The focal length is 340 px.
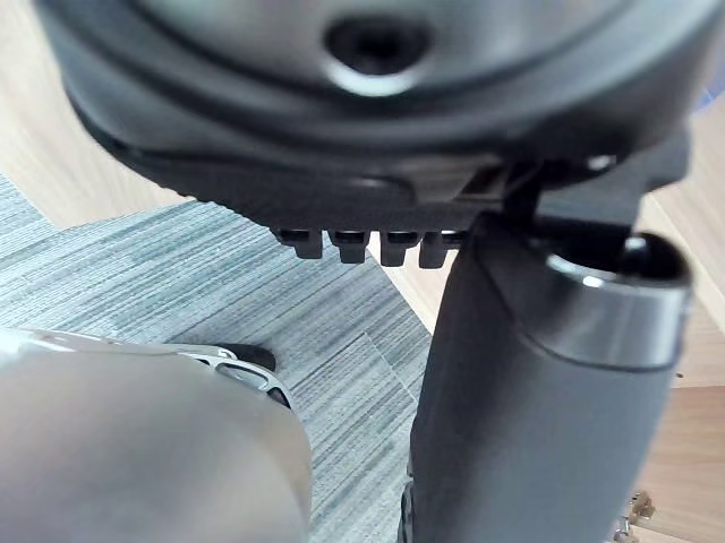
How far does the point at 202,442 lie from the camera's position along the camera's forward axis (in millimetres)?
153

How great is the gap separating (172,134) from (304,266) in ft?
2.038

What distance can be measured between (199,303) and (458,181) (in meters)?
0.614

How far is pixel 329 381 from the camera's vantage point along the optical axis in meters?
0.623

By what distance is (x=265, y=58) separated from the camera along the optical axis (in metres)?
0.038

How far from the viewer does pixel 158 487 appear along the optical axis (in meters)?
0.129

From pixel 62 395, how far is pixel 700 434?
58.3 cm

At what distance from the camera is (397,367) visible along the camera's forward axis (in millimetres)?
676

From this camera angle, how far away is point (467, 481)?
0.055 meters

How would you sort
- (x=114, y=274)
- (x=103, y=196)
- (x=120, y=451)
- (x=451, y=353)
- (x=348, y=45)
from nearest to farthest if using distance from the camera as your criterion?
(x=348, y=45), (x=451, y=353), (x=120, y=451), (x=103, y=196), (x=114, y=274)

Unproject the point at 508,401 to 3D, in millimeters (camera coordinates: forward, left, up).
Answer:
(49, -19, -16)

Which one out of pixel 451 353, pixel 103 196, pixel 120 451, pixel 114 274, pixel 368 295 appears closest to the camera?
pixel 451 353

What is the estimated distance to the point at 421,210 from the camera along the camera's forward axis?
64 millimetres

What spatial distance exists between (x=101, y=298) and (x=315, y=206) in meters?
0.630

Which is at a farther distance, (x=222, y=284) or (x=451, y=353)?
(x=222, y=284)

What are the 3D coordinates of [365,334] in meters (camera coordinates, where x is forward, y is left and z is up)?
(0.668, 0.023, -0.090)

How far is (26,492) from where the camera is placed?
4.08 inches

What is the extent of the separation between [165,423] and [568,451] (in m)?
0.164

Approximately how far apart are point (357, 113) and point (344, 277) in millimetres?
642

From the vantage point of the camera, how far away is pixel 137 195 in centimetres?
47.8

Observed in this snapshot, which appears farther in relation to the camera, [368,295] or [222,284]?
[368,295]

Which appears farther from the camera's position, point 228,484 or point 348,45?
point 228,484

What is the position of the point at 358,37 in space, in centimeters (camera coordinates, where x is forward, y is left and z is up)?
(3.7, 0.2, 2.7)
